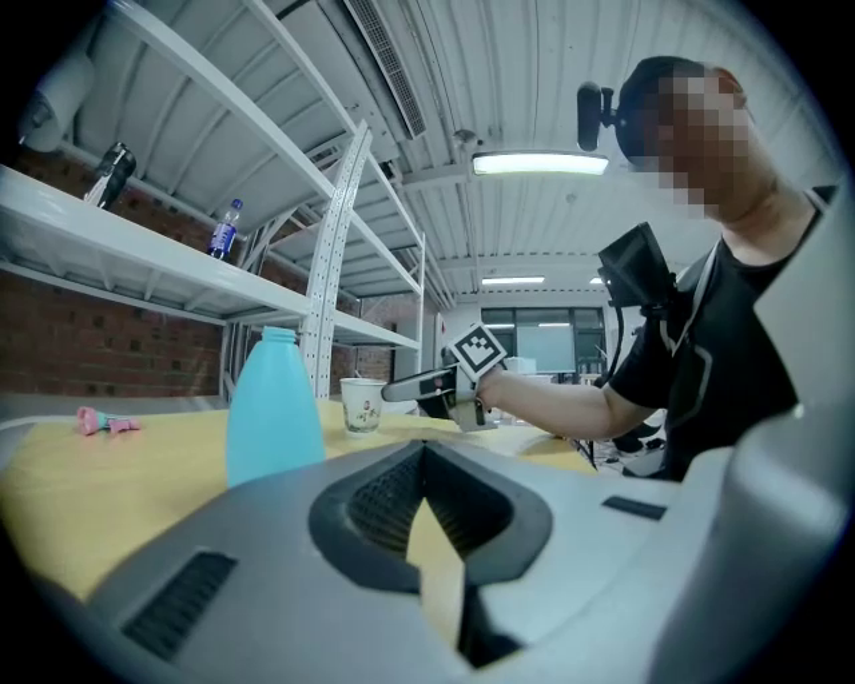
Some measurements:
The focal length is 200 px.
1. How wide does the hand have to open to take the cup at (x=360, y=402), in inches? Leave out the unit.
2.4
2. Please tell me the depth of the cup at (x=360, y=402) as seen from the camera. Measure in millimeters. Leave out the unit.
287
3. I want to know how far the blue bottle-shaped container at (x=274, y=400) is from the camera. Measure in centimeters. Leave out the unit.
11.5
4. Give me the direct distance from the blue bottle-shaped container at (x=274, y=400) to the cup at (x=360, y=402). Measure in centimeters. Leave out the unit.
17.9
